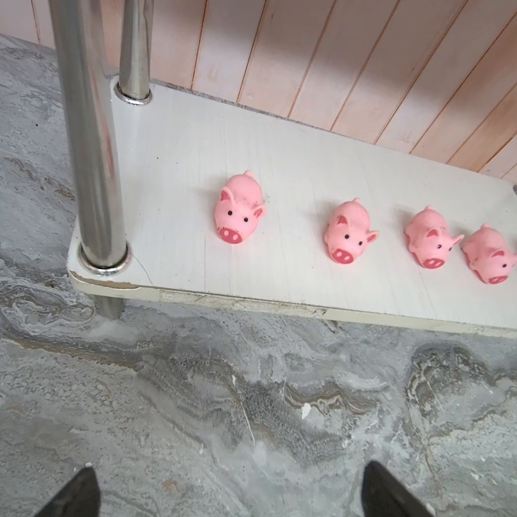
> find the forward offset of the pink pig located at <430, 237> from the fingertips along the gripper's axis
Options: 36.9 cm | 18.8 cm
18.8 cm
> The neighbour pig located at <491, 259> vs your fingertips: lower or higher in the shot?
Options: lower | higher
higher
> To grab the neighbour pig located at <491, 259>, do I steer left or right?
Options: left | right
right
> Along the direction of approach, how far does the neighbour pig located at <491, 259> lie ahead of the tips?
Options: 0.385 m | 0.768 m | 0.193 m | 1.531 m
0.193 m
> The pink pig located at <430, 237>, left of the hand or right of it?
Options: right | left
right
